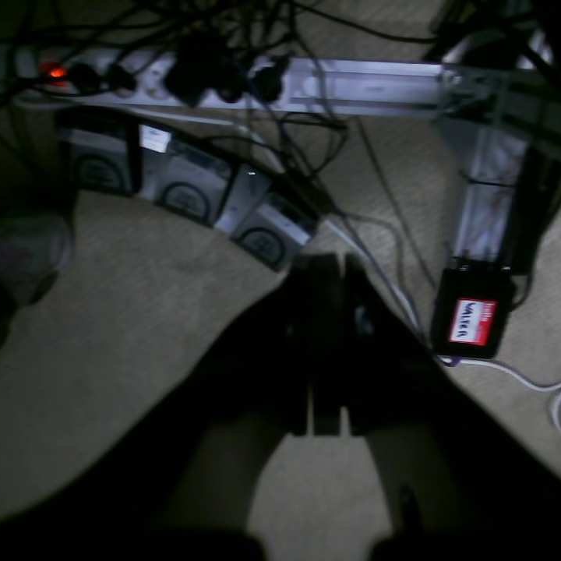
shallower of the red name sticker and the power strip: the power strip
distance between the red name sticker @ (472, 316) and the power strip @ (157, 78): 49.6 cm
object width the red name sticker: 5.6 cm
